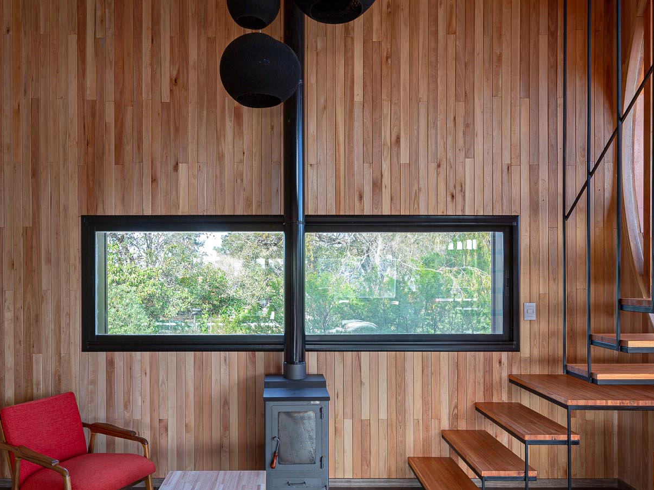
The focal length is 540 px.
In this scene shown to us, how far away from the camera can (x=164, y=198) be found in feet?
12.1

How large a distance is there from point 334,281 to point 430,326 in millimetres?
747

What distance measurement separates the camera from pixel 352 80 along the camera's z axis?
378cm

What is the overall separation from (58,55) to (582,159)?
12.3 feet

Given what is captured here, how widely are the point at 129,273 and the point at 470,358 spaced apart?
97.2 inches

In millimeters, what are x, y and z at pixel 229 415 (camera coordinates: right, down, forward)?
(-681, 1174, 3739)

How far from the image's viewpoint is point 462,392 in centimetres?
389

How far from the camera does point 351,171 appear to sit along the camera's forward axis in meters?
3.79

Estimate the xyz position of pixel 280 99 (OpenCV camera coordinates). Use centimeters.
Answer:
(-18, -54, 198)

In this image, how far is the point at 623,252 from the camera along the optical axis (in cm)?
384

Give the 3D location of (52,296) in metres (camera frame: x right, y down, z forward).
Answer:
(-1.92, 0.36, 3.62)

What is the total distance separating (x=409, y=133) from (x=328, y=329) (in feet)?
4.90

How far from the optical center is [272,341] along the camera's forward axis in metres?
3.78

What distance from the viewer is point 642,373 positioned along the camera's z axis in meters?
2.97

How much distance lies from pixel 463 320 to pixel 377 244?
31.9 inches

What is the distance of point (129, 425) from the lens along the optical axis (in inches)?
145

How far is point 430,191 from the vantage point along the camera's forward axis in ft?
12.6

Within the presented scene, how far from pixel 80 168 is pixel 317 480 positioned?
2572mm
